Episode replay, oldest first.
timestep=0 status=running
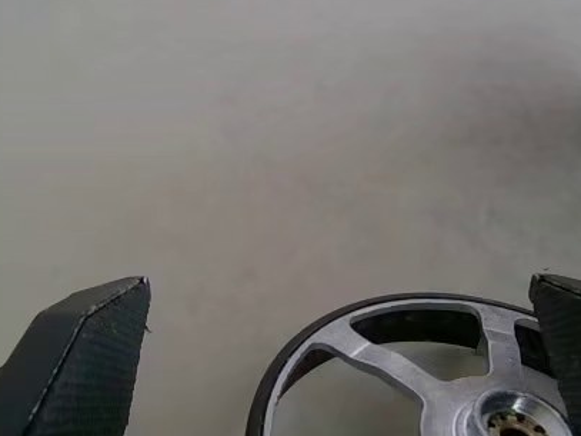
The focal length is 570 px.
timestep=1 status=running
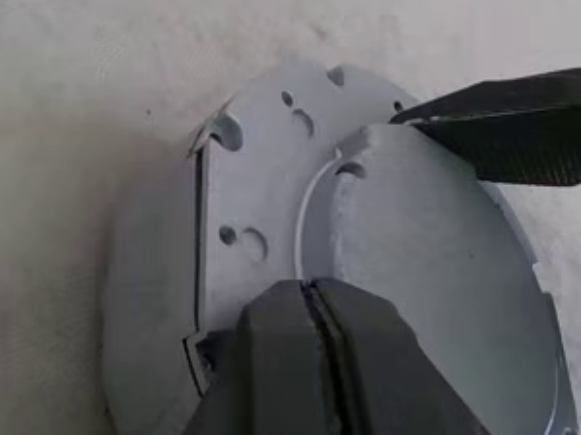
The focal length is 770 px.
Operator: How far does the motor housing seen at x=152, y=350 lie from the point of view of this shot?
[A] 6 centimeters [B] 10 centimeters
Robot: B
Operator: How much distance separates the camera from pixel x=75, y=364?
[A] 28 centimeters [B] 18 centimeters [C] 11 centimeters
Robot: C
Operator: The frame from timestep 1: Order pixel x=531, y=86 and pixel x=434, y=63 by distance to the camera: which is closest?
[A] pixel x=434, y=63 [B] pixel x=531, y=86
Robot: B
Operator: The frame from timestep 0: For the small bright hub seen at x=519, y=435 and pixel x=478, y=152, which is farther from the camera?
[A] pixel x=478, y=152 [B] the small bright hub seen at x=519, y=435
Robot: A
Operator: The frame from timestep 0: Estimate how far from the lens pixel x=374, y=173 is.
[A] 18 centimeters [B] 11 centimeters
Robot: A
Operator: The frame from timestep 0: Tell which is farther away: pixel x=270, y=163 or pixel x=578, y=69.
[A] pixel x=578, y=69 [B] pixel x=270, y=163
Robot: A
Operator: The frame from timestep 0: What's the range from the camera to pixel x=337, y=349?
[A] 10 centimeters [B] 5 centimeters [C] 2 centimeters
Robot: A
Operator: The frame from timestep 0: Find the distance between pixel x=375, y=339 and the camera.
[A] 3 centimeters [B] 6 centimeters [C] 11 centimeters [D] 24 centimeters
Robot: C
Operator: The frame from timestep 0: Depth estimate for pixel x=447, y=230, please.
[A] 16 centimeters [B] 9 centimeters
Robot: A
